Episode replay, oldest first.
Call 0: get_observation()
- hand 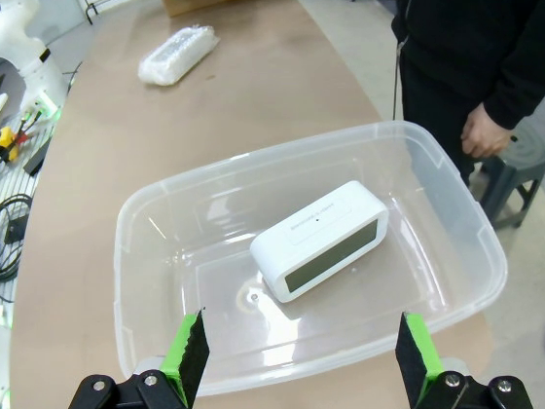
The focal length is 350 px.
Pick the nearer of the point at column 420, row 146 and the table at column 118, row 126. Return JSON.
{"answer": "point at column 420, row 146"}
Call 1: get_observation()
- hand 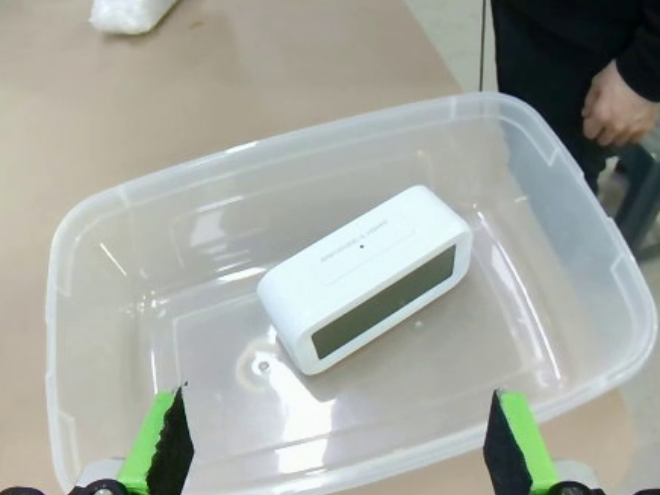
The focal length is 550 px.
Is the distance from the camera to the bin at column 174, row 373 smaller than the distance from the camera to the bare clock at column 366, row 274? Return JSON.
{"answer": false}
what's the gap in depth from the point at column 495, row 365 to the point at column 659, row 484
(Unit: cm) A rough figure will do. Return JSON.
{"answer_cm": 69}
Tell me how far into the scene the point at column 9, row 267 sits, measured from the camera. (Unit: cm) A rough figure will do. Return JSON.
{"answer_cm": 44}
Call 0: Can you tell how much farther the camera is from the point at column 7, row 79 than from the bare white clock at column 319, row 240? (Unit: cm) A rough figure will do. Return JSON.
{"answer_cm": 269}
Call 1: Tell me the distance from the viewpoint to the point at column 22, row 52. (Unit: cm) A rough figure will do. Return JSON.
{"answer_cm": 64}
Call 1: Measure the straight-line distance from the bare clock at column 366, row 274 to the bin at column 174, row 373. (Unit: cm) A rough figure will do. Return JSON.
{"answer_cm": 16}
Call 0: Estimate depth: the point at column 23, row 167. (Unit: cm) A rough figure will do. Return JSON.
{"answer_cm": 81}
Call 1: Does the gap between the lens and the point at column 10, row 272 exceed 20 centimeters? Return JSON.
{"answer": true}
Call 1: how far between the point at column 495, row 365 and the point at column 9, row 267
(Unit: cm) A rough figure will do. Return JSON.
{"answer_cm": 42}
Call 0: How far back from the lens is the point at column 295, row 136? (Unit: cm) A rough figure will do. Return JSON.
{"answer_cm": 50}
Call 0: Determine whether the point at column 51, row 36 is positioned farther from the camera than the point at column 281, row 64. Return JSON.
{"answer": true}
